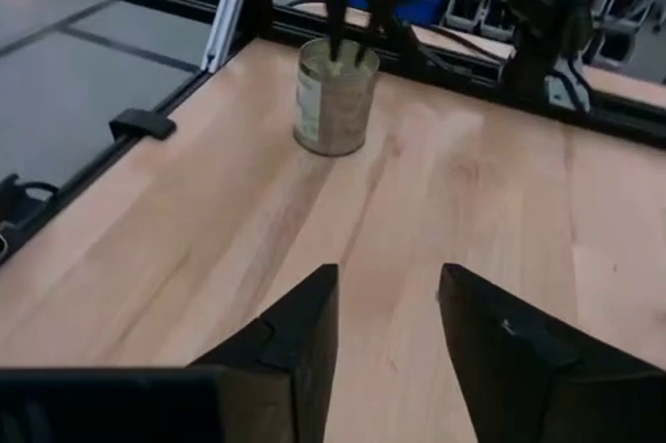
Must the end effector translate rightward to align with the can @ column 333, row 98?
No.

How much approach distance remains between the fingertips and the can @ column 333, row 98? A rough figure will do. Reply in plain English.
The forward distance from the fingertips along the tool axis to the can @ column 333, row 98 is 31 cm.

